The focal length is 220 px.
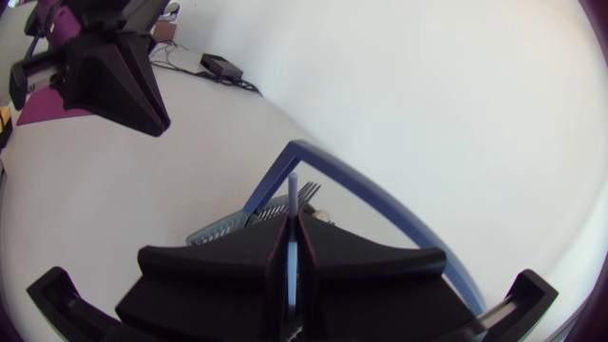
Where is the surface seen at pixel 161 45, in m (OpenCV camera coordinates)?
(-0.788, -0.675, 0.956)

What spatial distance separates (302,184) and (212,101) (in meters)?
0.41

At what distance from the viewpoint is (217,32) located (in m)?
1.11

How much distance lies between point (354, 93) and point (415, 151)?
271 mm

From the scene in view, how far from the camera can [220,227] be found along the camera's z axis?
0.509ft

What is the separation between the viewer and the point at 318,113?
2.496 ft

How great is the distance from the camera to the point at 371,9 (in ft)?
1.90

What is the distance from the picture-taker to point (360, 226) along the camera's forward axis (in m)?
0.47

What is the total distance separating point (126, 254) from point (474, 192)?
78.2cm

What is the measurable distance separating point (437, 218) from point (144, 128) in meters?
0.71

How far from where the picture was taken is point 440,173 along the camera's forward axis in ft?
1.74

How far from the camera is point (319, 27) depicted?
71.0cm

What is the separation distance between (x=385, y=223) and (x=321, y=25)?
720 millimetres

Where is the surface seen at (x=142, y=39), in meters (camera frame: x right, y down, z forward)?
(-0.128, -0.101, 0.125)

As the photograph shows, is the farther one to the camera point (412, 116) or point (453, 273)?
point (412, 116)

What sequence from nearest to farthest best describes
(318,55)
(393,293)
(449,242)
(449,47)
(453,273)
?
(393,293), (453,273), (449,47), (449,242), (318,55)

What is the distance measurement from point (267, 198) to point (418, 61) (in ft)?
2.06

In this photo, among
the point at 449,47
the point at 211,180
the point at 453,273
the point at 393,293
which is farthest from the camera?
the point at 449,47

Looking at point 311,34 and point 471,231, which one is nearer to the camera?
point 471,231

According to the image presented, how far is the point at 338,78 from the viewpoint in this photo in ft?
2.29

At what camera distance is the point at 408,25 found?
1.703 feet

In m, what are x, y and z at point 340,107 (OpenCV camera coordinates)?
(0.153, -0.177, 0.708)

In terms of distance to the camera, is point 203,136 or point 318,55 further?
point 318,55
